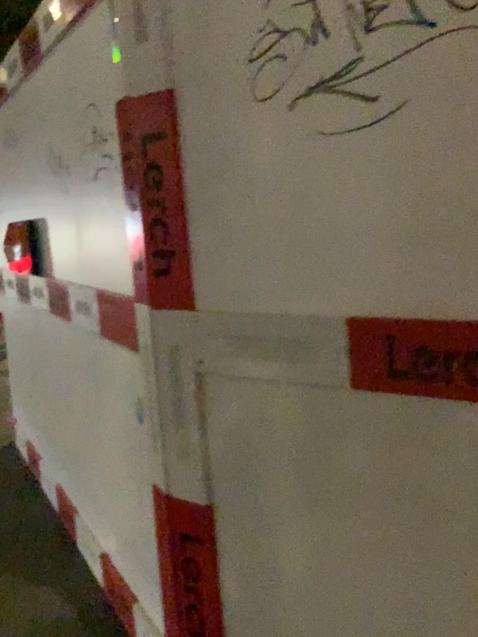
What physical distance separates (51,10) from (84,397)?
4.39 ft

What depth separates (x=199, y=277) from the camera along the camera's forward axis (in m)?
2.13

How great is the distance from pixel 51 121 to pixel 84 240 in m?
0.54

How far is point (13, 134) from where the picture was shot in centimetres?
464

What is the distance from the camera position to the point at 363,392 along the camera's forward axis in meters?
1.77

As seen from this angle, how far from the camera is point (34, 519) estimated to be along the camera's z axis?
4.11 metres

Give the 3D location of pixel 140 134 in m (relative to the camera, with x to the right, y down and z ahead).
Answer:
(-0.24, -0.45, 2.19)

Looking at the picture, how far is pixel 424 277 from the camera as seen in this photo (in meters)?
1.64

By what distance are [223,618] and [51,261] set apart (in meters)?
1.81

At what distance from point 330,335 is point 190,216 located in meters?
0.51

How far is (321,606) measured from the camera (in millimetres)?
1963

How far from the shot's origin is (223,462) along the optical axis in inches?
84.6

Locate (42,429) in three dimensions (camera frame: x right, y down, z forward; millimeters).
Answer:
(-920, 524, 4168)

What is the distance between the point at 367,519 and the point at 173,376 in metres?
0.65

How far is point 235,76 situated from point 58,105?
4.75ft

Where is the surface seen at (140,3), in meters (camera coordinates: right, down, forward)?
(-0.23, -0.73, 2.13)

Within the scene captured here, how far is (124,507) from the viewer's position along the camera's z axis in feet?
9.24

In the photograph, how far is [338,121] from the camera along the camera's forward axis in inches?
68.6
